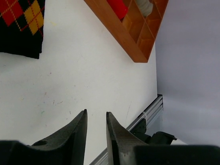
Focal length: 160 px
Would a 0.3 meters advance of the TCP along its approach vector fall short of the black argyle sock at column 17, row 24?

No

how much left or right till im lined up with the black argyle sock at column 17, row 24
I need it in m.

0.132 meters to the left

